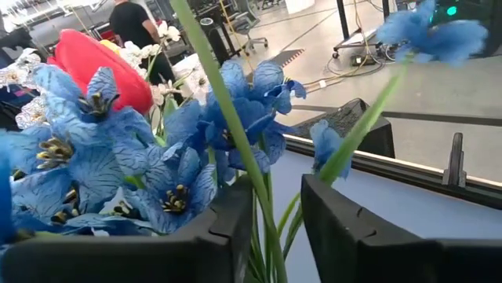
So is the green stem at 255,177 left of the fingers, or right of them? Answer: Left
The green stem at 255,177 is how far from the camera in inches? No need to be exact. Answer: 4 inches
